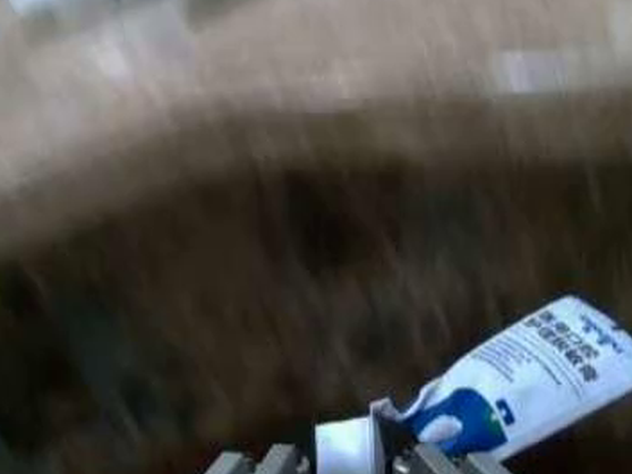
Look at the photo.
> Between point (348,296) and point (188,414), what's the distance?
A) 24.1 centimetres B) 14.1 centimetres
B
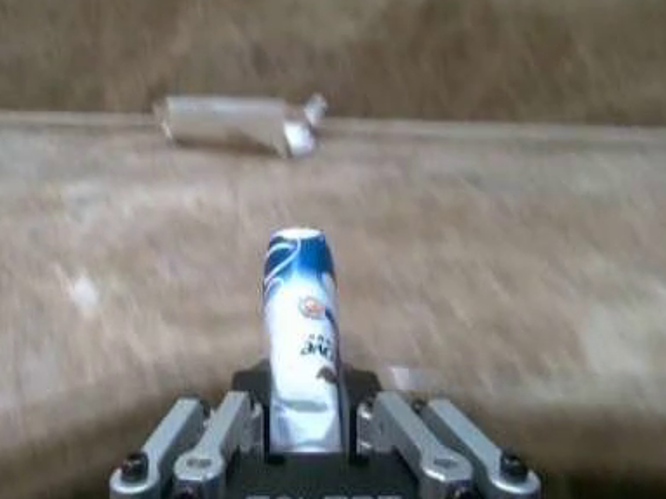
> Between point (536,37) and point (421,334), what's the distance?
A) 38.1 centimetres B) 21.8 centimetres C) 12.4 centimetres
A
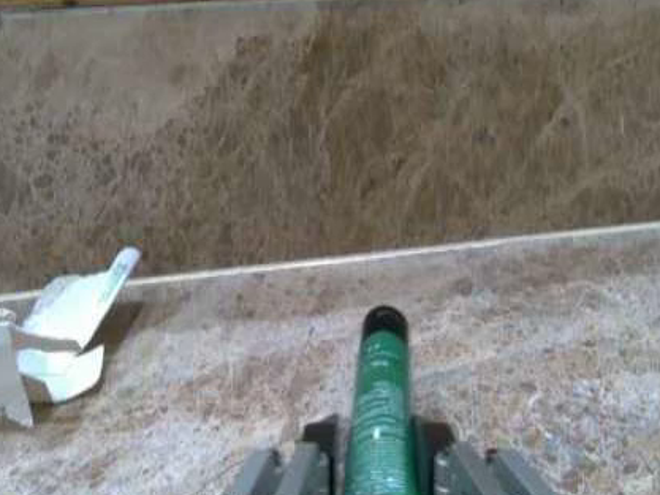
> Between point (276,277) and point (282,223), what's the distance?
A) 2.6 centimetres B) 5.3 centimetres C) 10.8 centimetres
A
